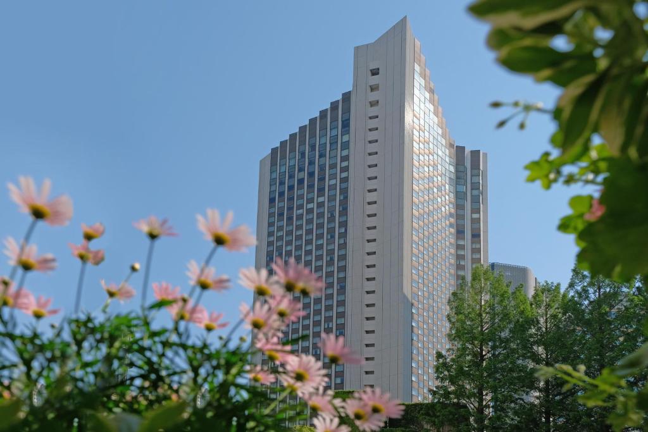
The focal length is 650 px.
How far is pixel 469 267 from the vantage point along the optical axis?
42.9m

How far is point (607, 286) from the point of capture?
1812 centimetres

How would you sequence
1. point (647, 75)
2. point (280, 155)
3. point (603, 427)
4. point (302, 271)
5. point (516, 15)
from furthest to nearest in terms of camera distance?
point (280, 155), point (603, 427), point (302, 271), point (647, 75), point (516, 15)

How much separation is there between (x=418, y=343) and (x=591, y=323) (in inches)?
699

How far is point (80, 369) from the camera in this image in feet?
3.68

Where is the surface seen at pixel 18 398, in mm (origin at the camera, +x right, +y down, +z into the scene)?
(-383, 230, 813)

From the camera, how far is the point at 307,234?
41.3 m

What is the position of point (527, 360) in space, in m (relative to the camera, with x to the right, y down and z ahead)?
(5.69, 4.03, 18.09)

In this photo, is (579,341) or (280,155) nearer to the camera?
(579,341)

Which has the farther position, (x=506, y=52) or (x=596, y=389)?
(x=596, y=389)

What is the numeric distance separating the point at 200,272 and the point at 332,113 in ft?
136

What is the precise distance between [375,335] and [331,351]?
1332 inches

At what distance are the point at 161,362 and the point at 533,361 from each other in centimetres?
1811

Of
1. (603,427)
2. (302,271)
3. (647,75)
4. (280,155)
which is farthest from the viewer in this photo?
(280,155)

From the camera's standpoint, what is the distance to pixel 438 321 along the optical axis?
123 feet

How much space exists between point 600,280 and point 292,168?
28.2 meters

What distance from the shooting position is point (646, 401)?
71 cm

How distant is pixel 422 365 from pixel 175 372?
34679 mm

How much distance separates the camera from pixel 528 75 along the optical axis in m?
0.56

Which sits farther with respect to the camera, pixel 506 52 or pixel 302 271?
pixel 302 271

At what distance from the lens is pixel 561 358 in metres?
17.5

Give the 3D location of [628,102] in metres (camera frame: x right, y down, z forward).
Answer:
(0.28, -0.10, 0.59)

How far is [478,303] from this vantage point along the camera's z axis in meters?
18.7
